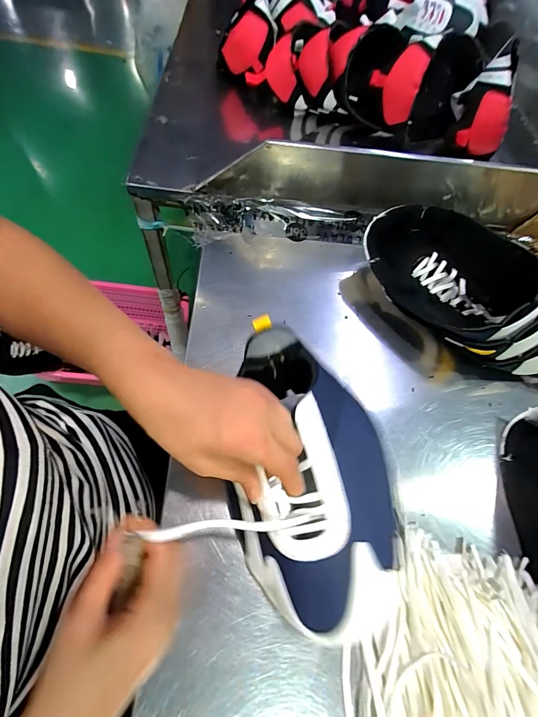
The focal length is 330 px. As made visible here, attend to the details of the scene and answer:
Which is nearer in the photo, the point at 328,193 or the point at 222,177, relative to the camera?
the point at 222,177

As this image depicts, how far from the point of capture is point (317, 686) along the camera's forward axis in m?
0.266

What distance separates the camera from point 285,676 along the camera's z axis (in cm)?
26.8

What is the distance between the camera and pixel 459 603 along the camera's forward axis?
279mm

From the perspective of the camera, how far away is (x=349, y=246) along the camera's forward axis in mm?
507

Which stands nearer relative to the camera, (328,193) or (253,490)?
(253,490)

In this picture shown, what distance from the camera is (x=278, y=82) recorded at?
24.55 inches

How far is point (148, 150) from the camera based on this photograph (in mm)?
555

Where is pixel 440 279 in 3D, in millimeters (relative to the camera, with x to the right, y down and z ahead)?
(236, -109, 452)

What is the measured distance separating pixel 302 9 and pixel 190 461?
3.000 ft

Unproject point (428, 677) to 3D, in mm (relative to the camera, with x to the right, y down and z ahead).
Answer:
(125, 249, 257)

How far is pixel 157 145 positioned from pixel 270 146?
0.249 metres

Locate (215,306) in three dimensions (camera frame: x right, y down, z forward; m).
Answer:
(-0.070, -0.068, 0.432)

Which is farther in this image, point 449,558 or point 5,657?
point 449,558

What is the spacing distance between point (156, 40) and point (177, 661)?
214.5 cm

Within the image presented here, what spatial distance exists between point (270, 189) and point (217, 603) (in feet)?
1.712

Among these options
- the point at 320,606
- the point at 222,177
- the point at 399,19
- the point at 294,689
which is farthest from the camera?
the point at 399,19

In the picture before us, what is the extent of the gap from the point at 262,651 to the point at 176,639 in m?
0.073

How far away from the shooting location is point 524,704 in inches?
9.78

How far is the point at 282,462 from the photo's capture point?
0.751 ft

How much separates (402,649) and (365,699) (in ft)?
0.155

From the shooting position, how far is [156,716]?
9.84 inches

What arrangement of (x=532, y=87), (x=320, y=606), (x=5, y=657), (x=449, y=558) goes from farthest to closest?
(x=532, y=87)
(x=449, y=558)
(x=320, y=606)
(x=5, y=657)
